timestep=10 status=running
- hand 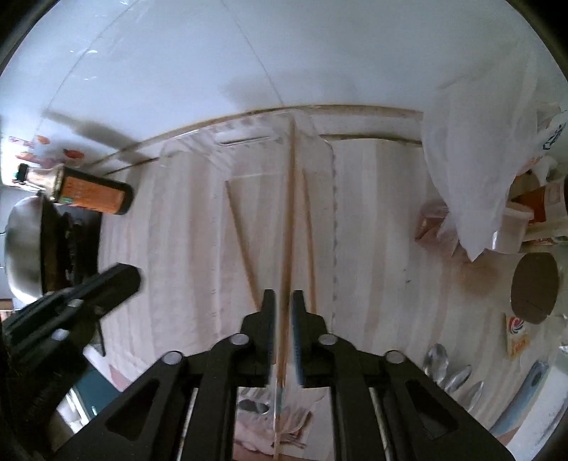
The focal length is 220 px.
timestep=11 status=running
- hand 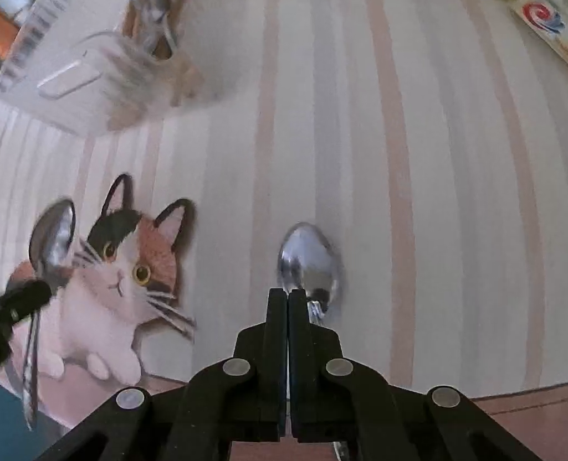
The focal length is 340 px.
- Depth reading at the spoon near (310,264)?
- Roughly 20 cm from the viewpoint.
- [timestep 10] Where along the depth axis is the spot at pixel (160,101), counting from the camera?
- Depth: 19 cm.
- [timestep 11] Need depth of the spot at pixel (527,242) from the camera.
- About 17 cm.
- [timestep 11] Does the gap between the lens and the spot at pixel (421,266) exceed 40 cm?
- no
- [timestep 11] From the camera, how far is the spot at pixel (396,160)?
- It's about 20 cm away.
